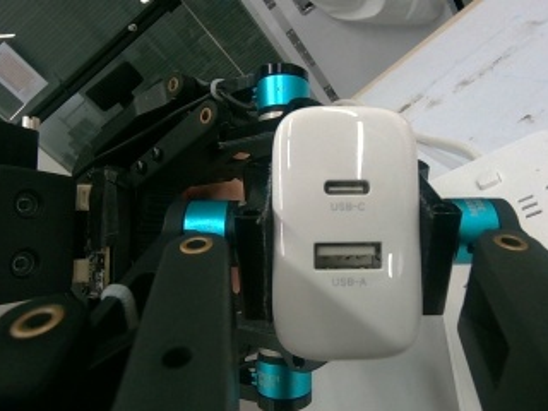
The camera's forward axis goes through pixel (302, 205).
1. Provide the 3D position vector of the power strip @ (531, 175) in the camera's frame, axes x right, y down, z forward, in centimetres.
12.8, -1.6, 20.7
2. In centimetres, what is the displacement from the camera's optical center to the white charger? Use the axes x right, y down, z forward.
1.0, -0.5, 8.5
